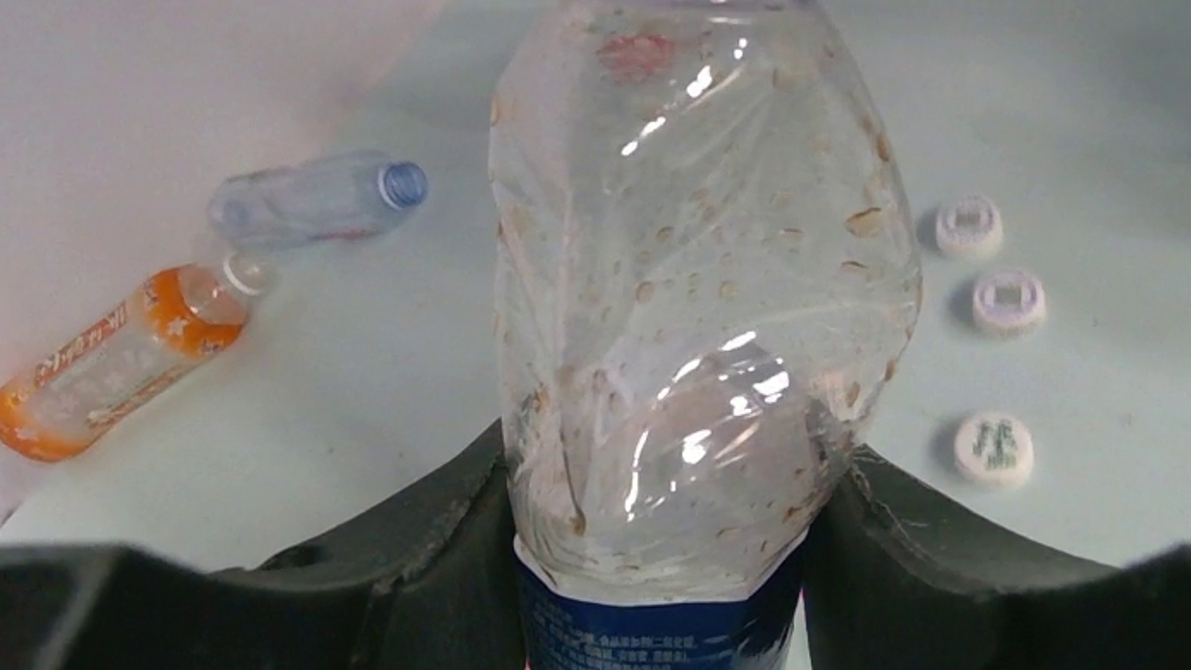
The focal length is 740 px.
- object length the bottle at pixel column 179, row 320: 20.7 centimeters
